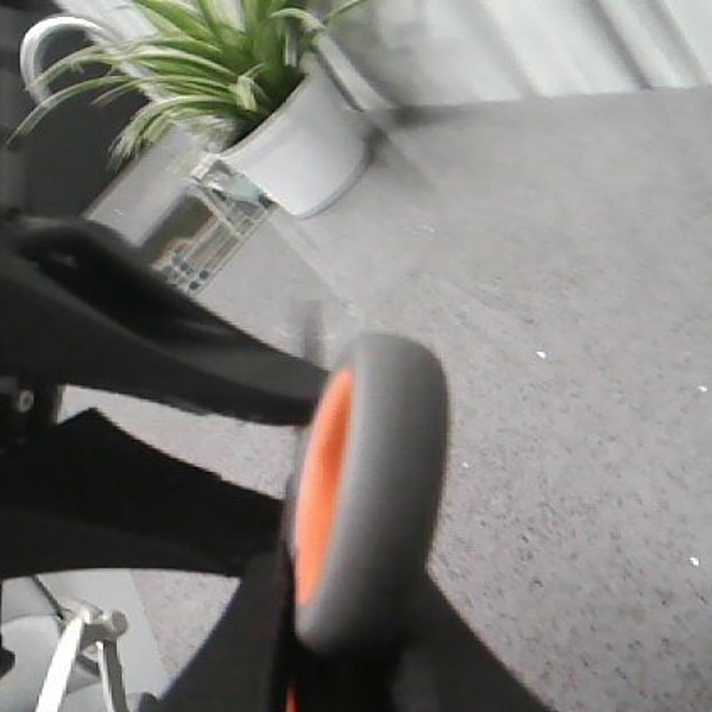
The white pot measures fifteen centimetres across.
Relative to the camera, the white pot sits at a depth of one hundred four centimetres.
